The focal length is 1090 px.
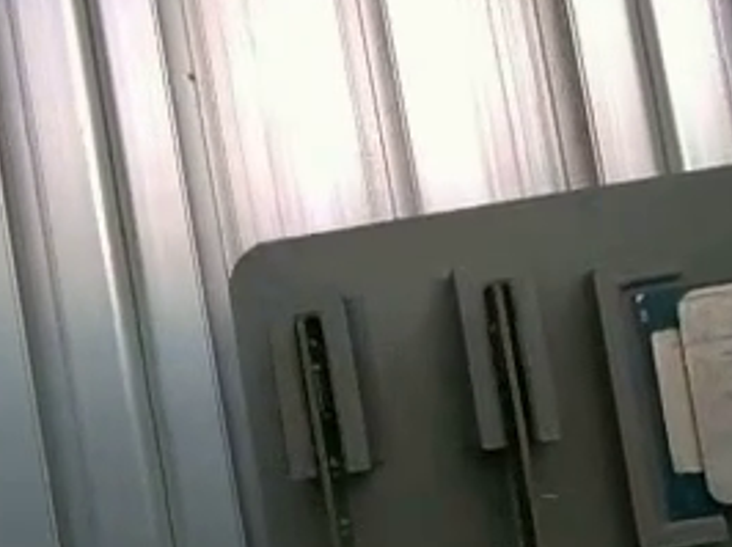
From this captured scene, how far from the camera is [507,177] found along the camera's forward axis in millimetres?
235

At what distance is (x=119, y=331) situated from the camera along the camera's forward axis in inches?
9.14

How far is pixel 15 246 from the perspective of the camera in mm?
237

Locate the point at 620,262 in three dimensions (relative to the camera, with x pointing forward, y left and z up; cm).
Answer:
(22.5, -5.2, 0.2)

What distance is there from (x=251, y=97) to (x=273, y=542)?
96mm

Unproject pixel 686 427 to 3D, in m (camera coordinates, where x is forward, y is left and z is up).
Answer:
(0.209, -0.062, -0.030)

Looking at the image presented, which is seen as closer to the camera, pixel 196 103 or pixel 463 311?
pixel 463 311

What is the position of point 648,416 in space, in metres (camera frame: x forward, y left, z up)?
(0.212, -0.055, -0.028)

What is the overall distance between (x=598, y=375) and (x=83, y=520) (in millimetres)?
113

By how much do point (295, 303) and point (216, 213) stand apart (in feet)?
0.138

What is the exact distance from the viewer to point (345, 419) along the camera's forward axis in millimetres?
200

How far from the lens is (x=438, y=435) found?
222 mm

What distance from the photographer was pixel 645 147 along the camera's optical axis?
23.6cm

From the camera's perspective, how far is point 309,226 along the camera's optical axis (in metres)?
0.235

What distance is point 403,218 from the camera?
0.773 feet

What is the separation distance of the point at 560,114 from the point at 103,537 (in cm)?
13.3

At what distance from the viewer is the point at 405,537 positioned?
8.63 inches

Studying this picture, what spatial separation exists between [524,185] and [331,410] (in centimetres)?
6.8

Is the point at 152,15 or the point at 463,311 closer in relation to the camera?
the point at 463,311

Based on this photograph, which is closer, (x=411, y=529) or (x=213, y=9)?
(x=411, y=529)

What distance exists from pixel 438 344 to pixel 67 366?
0.080m
